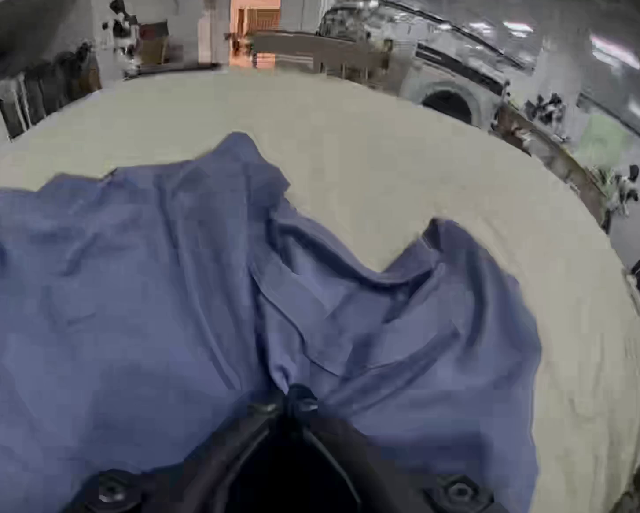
(1) Looking at this photo, what's the depth of the surface at (449,89)?
A) 34.3 cm B) 191.3 cm C) 60.8 cm D) 107.9 cm
Solution: D
(2) Of the surface at (148,81) and the surface at (389,86), which sits deeper in the scene?
A) the surface at (389,86) B) the surface at (148,81)
Solution: A
(3) Say the depth of the surface at (434,82).
A) 208.6 cm B) 107.0 cm
Solution: B
(4) distance camera the surface at (448,92)
A) 110.0 cm B) 337.9 cm C) 232.5 cm D) 159.9 cm
Solution: A
